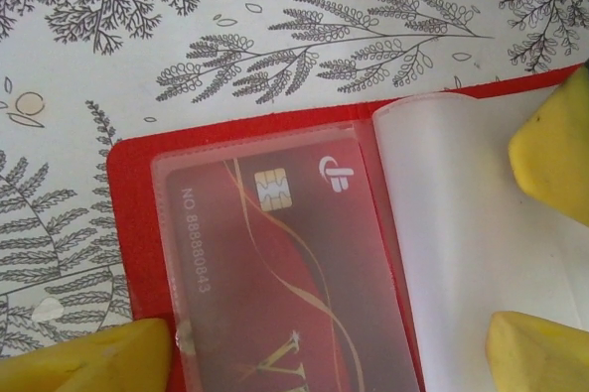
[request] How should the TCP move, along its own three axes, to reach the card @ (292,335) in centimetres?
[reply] 0.9 cm to the left, 0.6 cm down and 0.5 cm forward.
